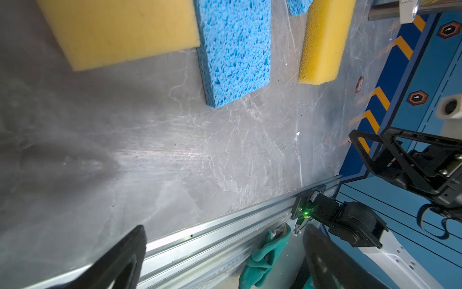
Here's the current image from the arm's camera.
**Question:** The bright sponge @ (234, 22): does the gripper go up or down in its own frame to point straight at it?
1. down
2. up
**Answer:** 2

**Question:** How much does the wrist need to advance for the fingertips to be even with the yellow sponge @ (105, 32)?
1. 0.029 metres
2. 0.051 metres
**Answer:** 1

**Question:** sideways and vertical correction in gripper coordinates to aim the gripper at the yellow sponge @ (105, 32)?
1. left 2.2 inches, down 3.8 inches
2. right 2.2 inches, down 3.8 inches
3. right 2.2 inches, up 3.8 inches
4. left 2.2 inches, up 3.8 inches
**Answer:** 4

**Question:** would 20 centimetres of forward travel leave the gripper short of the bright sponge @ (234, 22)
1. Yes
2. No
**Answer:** 2

